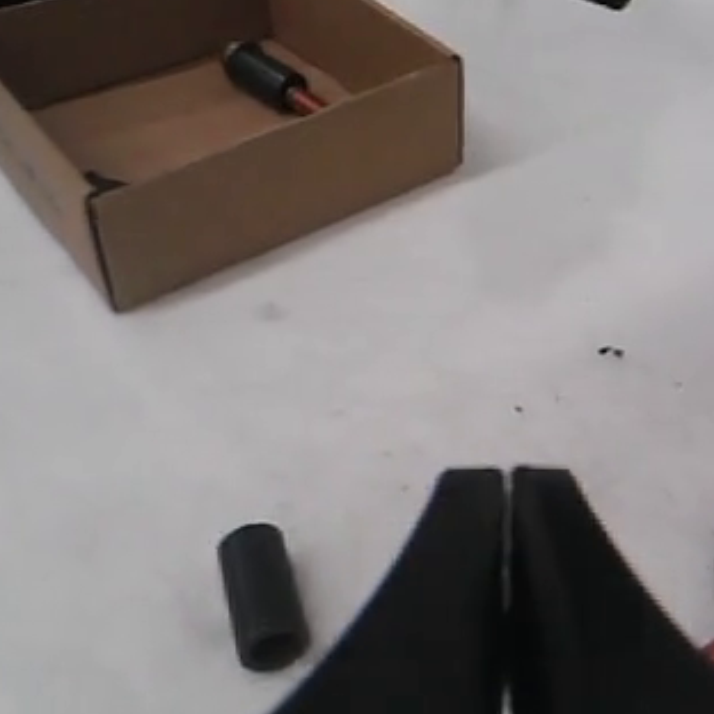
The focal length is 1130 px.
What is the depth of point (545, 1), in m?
0.574
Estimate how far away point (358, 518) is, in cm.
31.7
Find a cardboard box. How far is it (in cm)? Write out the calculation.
Position in the image: (271, 191)
Endpoints: (7, 177), (404, 18)
Apparent span = √((404 − 7)² + (177 − 18)²) = 428 px
Actual span ≈ 16.2 cm
Depth = focal length × actual span ÷ apparent span = 1130 × 16.2 ÷ 428 = 42.8 cm
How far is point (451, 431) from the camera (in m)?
0.343
